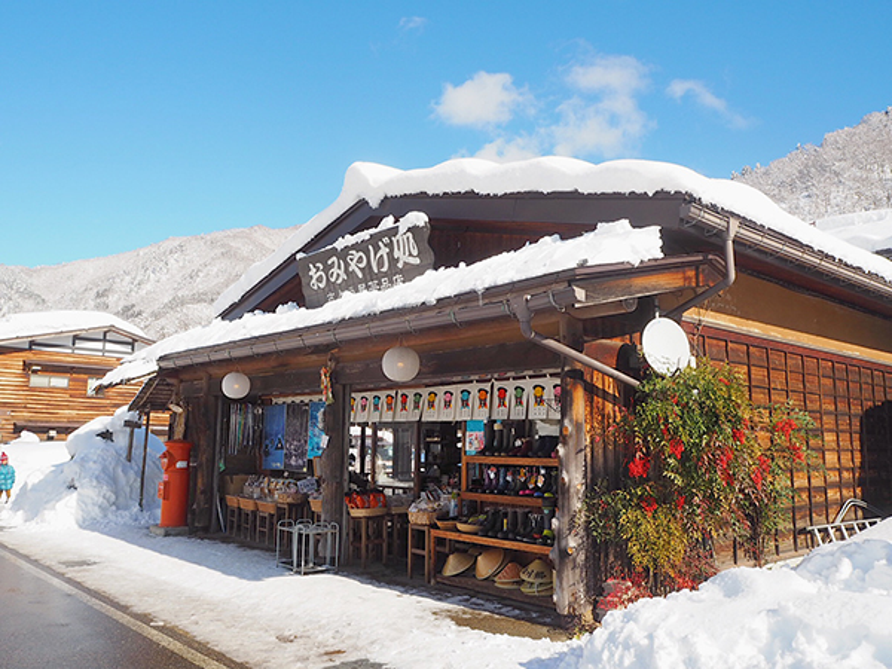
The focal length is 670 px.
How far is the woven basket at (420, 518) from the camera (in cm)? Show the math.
Endpoints: (407, 516), (436, 517)
Physical span ~ 38.0 cm
Apparent span = sqrt((436 - 407)**2 + (517 - 516)**2) = 29 px
Depth = focal length * physical span / apparent span = 670 * 38.0 / 29 = 877.9 cm
